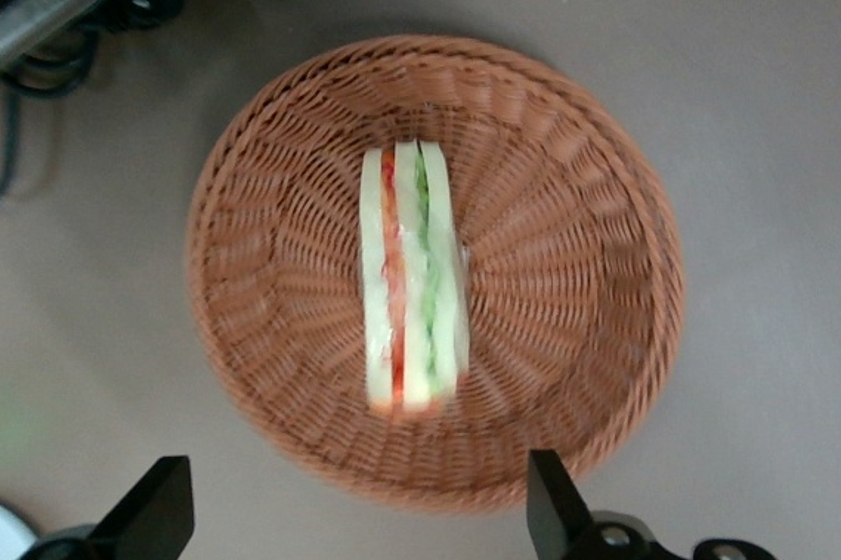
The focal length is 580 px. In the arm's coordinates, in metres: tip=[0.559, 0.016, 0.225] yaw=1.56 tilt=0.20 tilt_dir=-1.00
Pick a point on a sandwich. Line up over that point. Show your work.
Sandwich: pixel (413, 278)
Going straight down, the gripper lands at: (456, 302)
Offset right in the image ≈ -0.022 m
Offset up in the image ≈ 0.012 m
Image right, in the arm's axes = (cos(yaw), sin(yaw)) = (cos(1.56), sin(1.56)) = (0.011, 1.000)
Image up, in the arm's axes = (-sin(yaw), cos(yaw)) = (-1.000, 0.011)
Move = offset right × image right + offset up × image up = -0.022 × (0.011, 1.000) + 0.012 × (-1.000, 0.011) = (-0.012, -0.022) m
New position = tip + move = (0.559, 0.016) + (-0.012, -0.022) = (0.547, -0.006) m
Length of the move = √((-0.012)² + (-0.022)²) = 0.025 m
Already lined up (within 0.02 m)? 0.025 ≥ 0.02, so no
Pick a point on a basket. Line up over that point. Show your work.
Basket: pixel (583, 262)
Going straight down, the gripper lands at: (456, 302)
Offset right in the image ≈ 0.068 m
Offset up in the image ≈ 0.002 m
Image right, in the arm's axes = (cos(yaw), sin(yaw)) = (cos(1.56), sin(1.56)) = (0.011, 1.000)
Image up, in the arm's axes = (-sin(yaw), cos(yaw)) = (-1.000, 0.011)
Move = offset right × image right + offset up × image up = 0.068 × (0.011, 1.000) + 0.002 × (-1.000, 0.011) = (-0.001, 0.068) m
New position = tip + move = (0.559, 0.016) + (-0.001, 0.068) = (0.558, 0.084) m
Length of the move = √((-0.001)² + 0.068²) = 0.068 m
Already lined up (within 0.02 m)? 0.068 ≥ 0.02, so no
